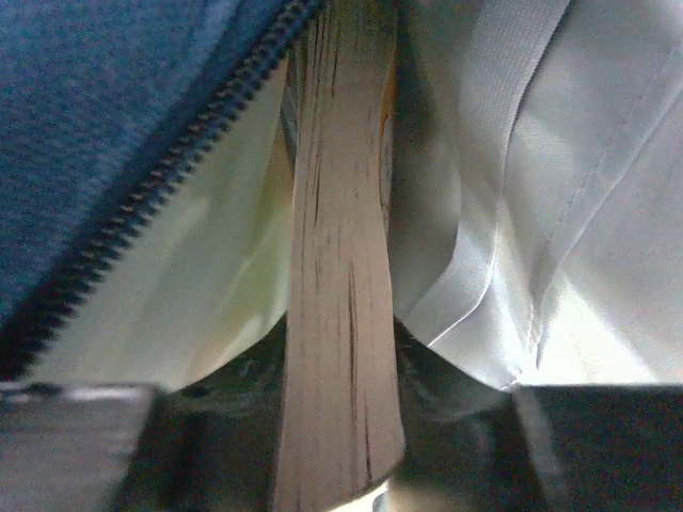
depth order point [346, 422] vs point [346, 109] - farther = point [346, 109]
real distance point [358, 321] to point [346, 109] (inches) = 2.4
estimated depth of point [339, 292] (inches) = 4.0
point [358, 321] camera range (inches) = 3.9
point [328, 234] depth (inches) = 4.2
